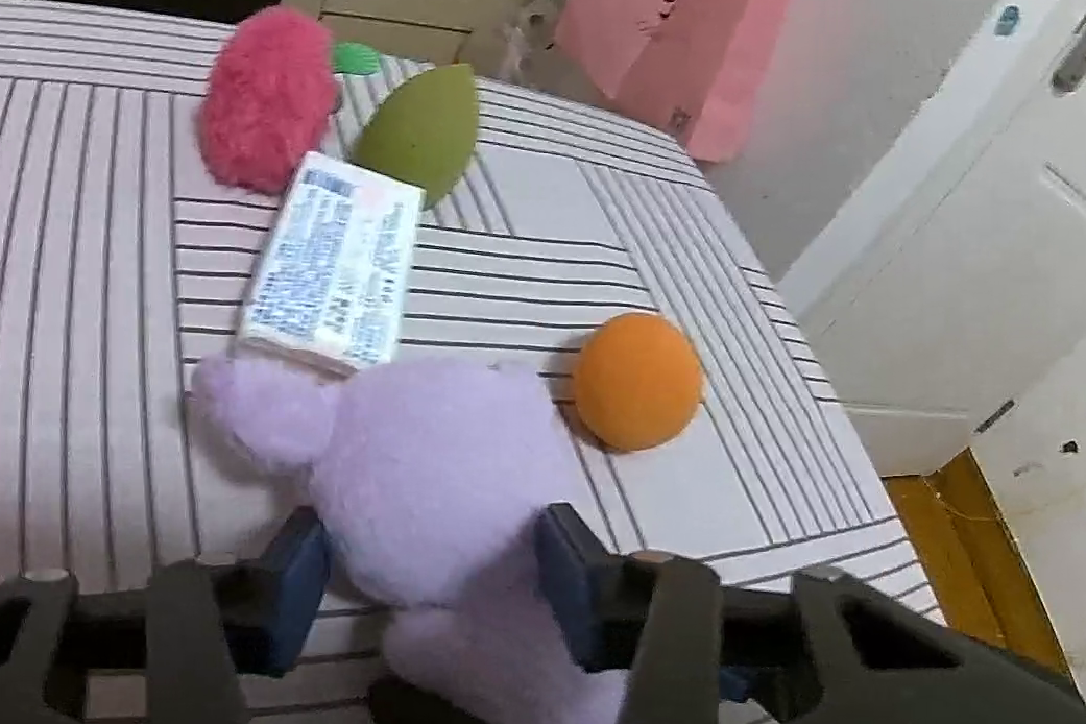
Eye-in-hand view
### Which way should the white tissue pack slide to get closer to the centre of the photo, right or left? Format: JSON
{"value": "right"}

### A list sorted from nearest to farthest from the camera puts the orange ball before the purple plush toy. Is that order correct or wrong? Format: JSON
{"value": "wrong"}

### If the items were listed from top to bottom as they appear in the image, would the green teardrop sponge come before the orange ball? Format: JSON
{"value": "yes"}

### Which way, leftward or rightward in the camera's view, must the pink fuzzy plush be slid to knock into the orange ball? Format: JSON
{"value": "rightward"}

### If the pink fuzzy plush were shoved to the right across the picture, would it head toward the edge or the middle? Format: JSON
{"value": "the middle"}

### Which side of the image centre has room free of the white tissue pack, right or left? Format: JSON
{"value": "right"}

